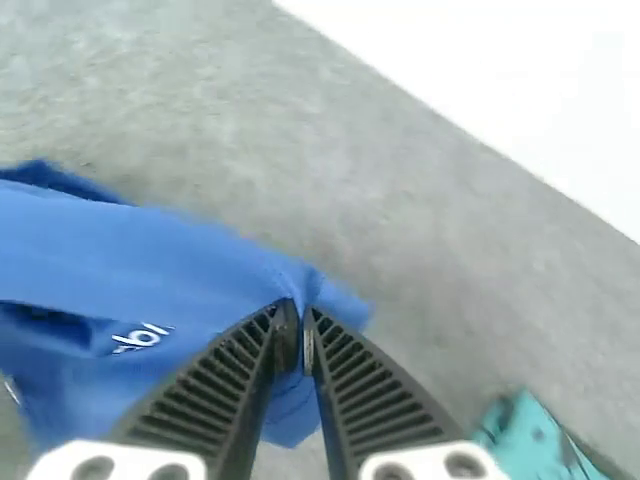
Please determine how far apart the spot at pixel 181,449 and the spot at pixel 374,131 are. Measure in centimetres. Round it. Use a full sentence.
Going straight from the spot at pixel 181,449 to the spot at pixel 374,131 covers 36 cm.
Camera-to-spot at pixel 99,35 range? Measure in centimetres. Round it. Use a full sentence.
The spot at pixel 99,35 lies at roughly 37 cm from the camera.
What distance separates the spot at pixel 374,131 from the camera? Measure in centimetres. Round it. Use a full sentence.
The distance from the camera to the spot at pixel 374,131 is 41 cm.
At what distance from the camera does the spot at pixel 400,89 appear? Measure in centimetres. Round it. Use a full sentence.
Judging by eye, the spot at pixel 400,89 is 43 cm from the camera.
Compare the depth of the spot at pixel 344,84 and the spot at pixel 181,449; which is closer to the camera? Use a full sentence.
Measured from the camera, the closer of the spot at pixel 344,84 and the spot at pixel 181,449 is the spot at pixel 181,449.
